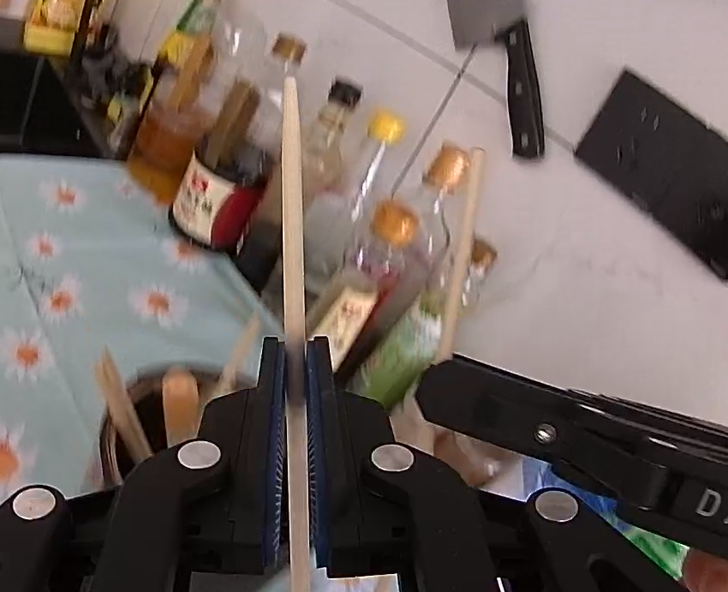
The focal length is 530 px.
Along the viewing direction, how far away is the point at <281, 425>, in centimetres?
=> 9.4cm
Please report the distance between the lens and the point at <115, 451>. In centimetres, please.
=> 18.9cm
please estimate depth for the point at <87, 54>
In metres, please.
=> 0.788m
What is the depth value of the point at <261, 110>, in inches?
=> 20.7in
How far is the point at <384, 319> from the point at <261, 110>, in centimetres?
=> 25.3cm
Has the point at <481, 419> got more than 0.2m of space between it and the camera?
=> no
